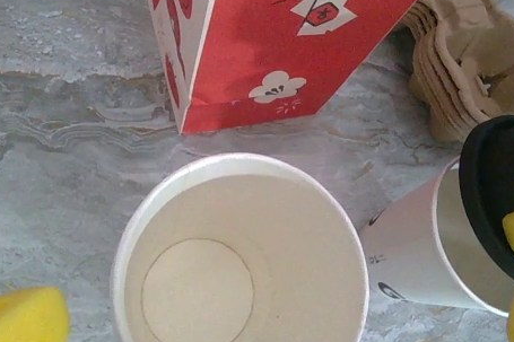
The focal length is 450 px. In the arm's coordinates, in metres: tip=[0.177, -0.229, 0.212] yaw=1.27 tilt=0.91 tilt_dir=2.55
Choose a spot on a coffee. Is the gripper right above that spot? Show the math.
Coffee: at (434, 240)
Where the gripper would land: (182, 329)
Gap right in the picture ≈ 0.110 m
Gap up in the picture ≈ 0.040 m
Picture right, in the arm's axes = (cos(yaw), sin(yaw)) = (cos(1.27), sin(1.27)) = (0.296, 0.955)
Picture up, in the arm's axes = (-sin(yaw), cos(yaw)) = (-0.955, 0.296)
Move = gap right × picture right + gap up × picture up = 0.110 × (0.296, 0.955) + 0.040 × (-0.955, 0.296) = (-0.006, 0.117) m
Target = tip + move = (0.177, -0.229) + (-0.006, 0.117) = (0.171, -0.112) m
Length of the move = √((-0.006)² + 0.117²) = 0.117 m
Lined up (within 0.02 m)? 0.117 ≥ 0.02, so no
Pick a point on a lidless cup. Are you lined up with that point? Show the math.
Lidless cup: at (243, 287)
Where the gripper would land: (182, 329)
Gap right in the picture ≈ 0.031 m
Gap up in the picture ≈ 0.022 m
Picture right, in the arm's axes = (cos(yaw), sin(yaw)) = (cos(1.27), sin(1.27)) = (0.296, 0.955)
Picture up, in the arm's axes = (-sin(yaw), cos(yaw)) = (-0.955, 0.296)
Move = gap right × picture right + gap up × picture up = 0.031 × (0.296, 0.955) + 0.022 × (-0.955, 0.296) = (-0.012, 0.036) m
Target = tip + move = (0.177, -0.229) + (-0.012, 0.036) = (0.165, -0.193) m
Length of the move = √((-0.012)² + 0.036²) = 0.038 m
Lined up (within 0.02 m)? 0.038 ≥ 0.02, so no
